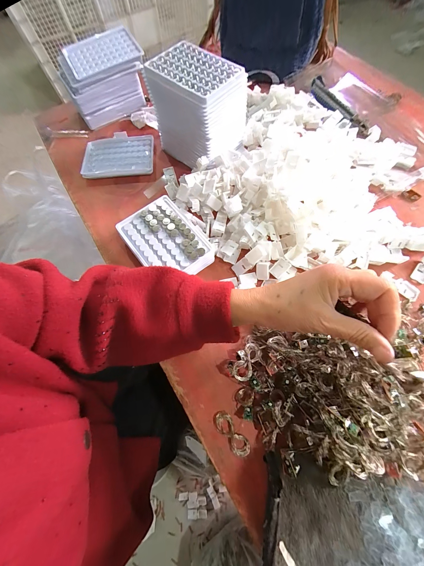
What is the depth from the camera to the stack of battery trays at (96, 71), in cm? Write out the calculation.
Edge pixels: (95, 34), (128, 116)
Physical size across the line of sight ≈ 17.3 cm
Apparent size = √((128 - 95)² + (116 - 34)²) = 88 px
Focal length ≈ 220 px
Distance from the camera = focal length · physical size / apparent size = 220 · 17.3 / 88 = 43.2 cm
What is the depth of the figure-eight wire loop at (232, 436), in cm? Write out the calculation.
Edge pixels: (216, 412), (247, 456)
Physical size across the line of sight ≈ 6.3 cm
Apparent size = √((247 - 216)² + (456 - 412)²) = 54 px
Distance from the camera = focal length · physical size / apparent size = 220 · 6.3 / 54 = 25.7 cm
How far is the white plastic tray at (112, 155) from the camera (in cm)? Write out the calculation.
Edge pixels: (83, 158), (153, 153)
Physical size across the line of sight ≈ 13.6 cm
Apparent size = √((153 - 83)² + (158 - 153)²) = 70 px
Distance from the camera = focal length · physical size / apparent size = 220 · 13.6 / 70 = 42.7 cm
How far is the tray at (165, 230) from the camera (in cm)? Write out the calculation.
Edge pixels: (145, 206), (195, 275)
Physical size across the line of sight ≈ 12.7 cm
Apparent size = √((195 - 145)² + (275 - 206)²) = 85 px
Distance from the camera = focal length · physical size / apparent size = 220 · 12.7 / 85 = 32.9 cm
